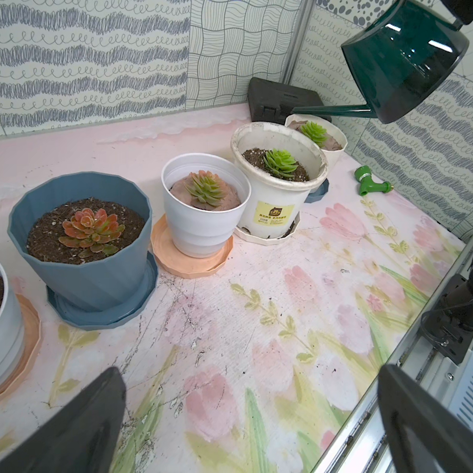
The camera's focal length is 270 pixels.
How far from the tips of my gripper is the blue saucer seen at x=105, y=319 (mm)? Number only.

313

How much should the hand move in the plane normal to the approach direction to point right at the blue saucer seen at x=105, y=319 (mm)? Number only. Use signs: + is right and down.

-187, 161

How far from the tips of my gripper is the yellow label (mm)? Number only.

363

